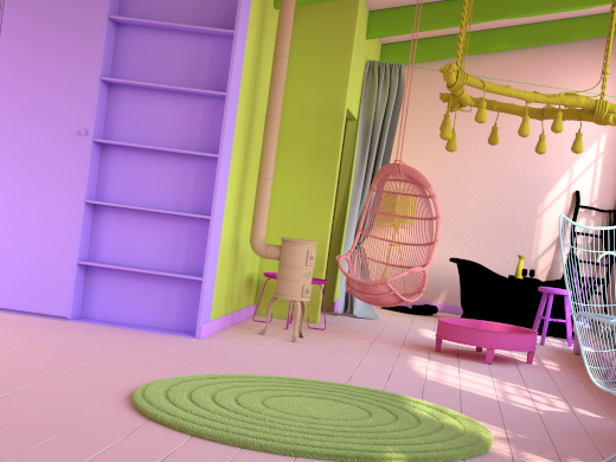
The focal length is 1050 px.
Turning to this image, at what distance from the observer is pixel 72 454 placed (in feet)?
14.0

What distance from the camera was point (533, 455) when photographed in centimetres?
527

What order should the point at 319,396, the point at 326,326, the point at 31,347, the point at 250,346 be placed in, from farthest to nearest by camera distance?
the point at 326,326 > the point at 250,346 > the point at 31,347 > the point at 319,396

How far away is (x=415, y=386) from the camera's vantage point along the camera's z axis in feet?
23.0

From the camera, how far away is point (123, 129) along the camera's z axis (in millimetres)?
8350

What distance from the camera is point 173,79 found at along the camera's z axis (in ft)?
27.2

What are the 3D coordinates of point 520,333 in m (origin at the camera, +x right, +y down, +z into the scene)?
(1.91, 0.92, 9.32)

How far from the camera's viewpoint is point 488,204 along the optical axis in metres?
13.1

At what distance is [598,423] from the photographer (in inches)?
254

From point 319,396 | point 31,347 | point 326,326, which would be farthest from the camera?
point 326,326

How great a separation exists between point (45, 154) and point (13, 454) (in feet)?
14.2

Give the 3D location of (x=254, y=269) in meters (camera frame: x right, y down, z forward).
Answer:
(-0.50, 0.36, 9.94)

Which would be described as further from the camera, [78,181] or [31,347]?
[78,181]

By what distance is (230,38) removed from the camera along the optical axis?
27.0 feet

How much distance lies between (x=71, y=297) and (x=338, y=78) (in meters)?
3.45

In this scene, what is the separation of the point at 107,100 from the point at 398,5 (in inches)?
152

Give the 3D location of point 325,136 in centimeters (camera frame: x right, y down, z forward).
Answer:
(17, -90, 1011)

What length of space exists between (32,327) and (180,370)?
1574mm

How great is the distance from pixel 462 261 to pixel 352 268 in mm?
2475

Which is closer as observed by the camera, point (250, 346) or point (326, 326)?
point (250, 346)

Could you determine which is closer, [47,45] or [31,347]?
[31,347]

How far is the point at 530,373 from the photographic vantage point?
27.5 feet

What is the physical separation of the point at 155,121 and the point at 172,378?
2.94 metres
